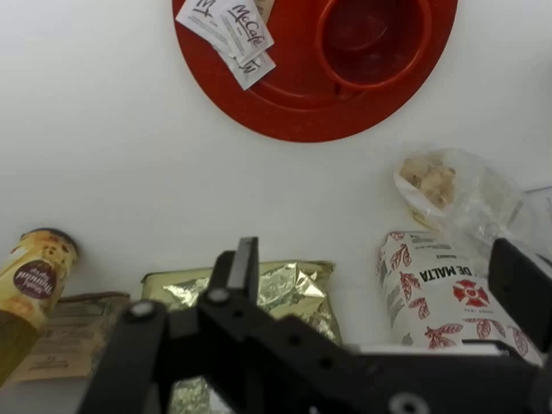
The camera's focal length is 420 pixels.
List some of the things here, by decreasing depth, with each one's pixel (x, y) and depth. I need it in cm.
1. gold foil package: [299, 288]; 60.4 cm
2. clear plastic bag: [456, 193]; 51.9 cm
3. white red paper bag: [434, 300]; 49.9 cm
4. red plastic plate: [296, 102]; 45.6 cm
5. white sugar packet: [246, 75]; 43.3 cm
6. red cup: [361, 45]; 42.6 cm
7. white sugar packet: [247, 35]; 40.9 cm

